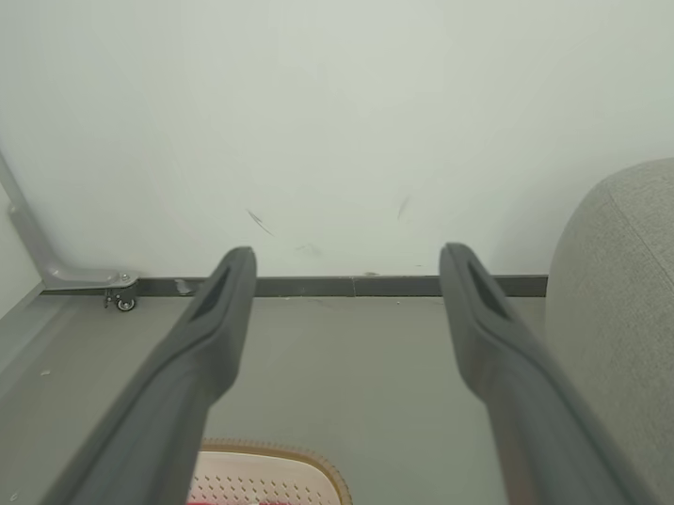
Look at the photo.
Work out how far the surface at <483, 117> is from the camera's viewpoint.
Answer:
Around 70.2 cm.
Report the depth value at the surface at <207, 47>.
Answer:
Around 72.0 cm.
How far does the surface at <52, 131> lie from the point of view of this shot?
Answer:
Around 84.8 cm.
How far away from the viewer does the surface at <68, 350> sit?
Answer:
Around 89.9 cm.
